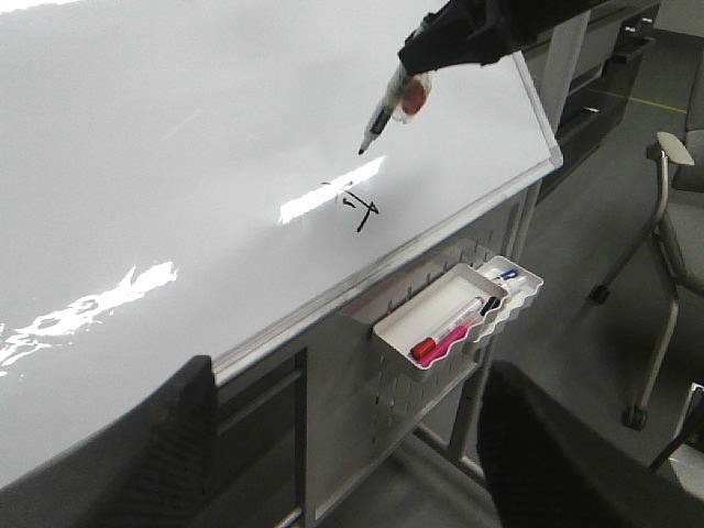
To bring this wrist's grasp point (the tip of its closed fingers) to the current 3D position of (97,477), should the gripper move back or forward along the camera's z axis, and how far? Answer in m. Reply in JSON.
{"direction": "back", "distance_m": 0.047}

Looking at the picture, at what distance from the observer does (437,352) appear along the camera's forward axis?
654mm

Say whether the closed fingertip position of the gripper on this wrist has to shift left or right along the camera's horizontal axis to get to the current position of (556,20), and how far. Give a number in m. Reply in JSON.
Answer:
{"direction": "right", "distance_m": 0.124}

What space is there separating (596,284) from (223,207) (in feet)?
6.26

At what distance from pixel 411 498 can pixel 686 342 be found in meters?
1.11

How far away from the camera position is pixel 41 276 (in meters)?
0.35

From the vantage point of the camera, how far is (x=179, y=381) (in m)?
0.10

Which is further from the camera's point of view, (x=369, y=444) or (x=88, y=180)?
(x=369, y=444)

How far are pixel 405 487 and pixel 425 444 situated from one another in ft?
0.45

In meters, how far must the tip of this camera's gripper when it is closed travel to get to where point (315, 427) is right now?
0.56

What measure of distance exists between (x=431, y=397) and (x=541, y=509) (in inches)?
34.93

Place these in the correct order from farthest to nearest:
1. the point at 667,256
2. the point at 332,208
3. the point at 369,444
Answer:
the point at 667,256 > the point at 369,444 > the point at 332,208

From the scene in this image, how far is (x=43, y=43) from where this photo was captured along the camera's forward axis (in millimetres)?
372

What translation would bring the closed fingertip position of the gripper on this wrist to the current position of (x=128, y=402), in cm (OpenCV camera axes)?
(-15.3, 7.7, 25.8)

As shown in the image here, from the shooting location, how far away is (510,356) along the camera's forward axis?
1.71m

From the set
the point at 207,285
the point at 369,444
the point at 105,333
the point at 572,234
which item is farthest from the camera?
the point at 572,234

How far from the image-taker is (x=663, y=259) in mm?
1458

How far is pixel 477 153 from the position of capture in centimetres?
66.3

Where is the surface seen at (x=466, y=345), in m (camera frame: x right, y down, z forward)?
(0.151, 0.138, 0.720)

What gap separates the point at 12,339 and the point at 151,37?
0.780 feet

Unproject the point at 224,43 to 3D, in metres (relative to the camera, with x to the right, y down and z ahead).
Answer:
(-0.107, -0.166, 0.457)

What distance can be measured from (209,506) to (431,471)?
2.946ft

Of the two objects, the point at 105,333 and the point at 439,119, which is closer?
the point at 105,333

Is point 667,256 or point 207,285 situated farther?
point 667,256

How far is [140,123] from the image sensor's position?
0.41 metres

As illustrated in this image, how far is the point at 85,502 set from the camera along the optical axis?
63mm

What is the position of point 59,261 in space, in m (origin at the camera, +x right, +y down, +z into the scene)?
(-0.193, 0.013, 0.361)
